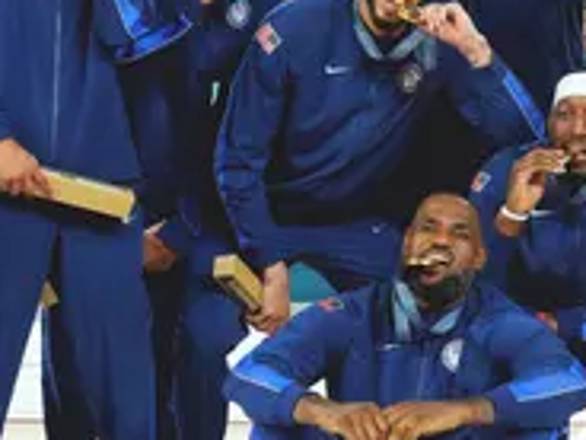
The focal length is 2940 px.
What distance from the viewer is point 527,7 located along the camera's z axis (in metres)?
8.13

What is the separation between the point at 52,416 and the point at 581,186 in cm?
158

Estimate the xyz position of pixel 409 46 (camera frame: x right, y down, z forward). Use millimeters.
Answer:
(314, -468, 7922)

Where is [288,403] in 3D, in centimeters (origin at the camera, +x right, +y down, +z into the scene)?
(-1, 43, 688)

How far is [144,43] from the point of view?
7.67 m

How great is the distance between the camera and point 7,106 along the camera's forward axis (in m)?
7.60

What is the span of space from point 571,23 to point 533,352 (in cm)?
150

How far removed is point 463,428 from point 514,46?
153 cm

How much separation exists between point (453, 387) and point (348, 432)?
0.42 meters

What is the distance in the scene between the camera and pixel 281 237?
800cm

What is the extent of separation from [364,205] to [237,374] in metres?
1.23

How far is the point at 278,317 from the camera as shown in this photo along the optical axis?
7864 mm

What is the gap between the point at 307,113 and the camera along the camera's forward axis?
315 inches

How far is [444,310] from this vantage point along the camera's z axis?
7130 mm

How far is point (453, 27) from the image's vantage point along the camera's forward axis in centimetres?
761

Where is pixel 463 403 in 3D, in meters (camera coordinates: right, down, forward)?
(0.40, 0.43, 6.85)

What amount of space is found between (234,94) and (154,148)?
263mm

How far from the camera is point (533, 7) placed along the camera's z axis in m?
8.13
